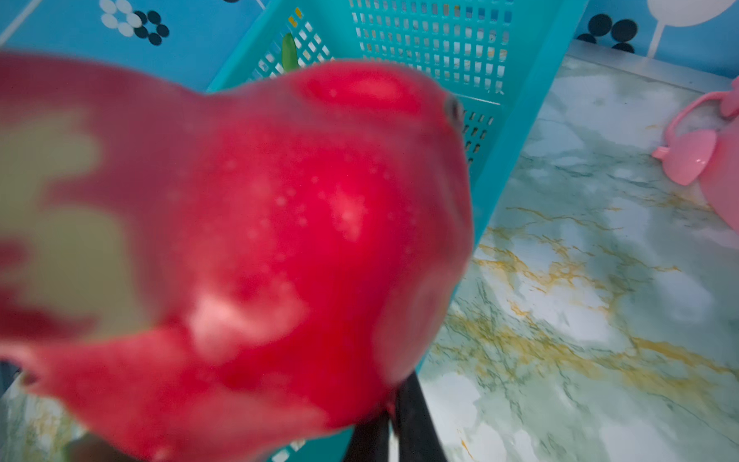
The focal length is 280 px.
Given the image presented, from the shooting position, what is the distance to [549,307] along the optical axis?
20.3 cm

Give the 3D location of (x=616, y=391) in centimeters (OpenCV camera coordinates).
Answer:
(16.1, 9.7, 17.6)

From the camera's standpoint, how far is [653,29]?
0.723 feet

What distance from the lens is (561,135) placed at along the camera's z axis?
0.772 feet

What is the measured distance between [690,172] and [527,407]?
0.633ft

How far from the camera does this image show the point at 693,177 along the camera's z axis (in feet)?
0.596

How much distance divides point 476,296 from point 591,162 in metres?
0.142

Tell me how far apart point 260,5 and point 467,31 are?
0.349 m

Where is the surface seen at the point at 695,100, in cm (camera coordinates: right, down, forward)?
(24.5, -9.1, 19.1)

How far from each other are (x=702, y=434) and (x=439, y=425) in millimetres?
154

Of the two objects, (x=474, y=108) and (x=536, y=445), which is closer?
(x=536, y=445)

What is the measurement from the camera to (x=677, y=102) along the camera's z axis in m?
0.211

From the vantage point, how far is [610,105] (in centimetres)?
22.9

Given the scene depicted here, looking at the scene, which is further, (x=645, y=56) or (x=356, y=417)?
(x=645, y=56)

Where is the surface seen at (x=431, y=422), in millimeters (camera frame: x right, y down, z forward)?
(15, 43, 68)

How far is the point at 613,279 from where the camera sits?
193 millimetres

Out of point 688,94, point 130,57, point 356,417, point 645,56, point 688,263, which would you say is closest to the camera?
point 356,417

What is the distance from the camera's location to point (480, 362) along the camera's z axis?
20.8 centimetres

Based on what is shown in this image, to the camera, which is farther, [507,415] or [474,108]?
[474,108]

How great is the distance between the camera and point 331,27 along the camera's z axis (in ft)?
1.003

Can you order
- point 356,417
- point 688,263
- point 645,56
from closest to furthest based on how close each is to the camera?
point 356,417
point 688,263
point 645,56

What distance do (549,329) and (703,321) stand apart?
0.298ft

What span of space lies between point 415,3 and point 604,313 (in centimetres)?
28.3
